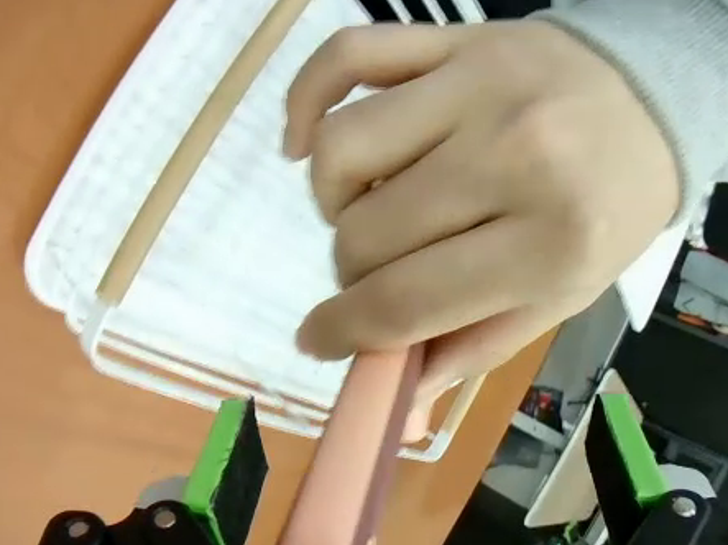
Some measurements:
| pixel (334, 196) → pixel (234, 81) length (mm) | 125 |
| distance pixel (464, 189) to pixel (653, 283) (mm) | 1477 |
| Distance (pixel (216, 125), pixel (449, 311)) (mm) | 164 |
| measured depth of pixel (334, 196) (mm) | 180 |
| pixel (653, 283) depth (mm) | 1440 |
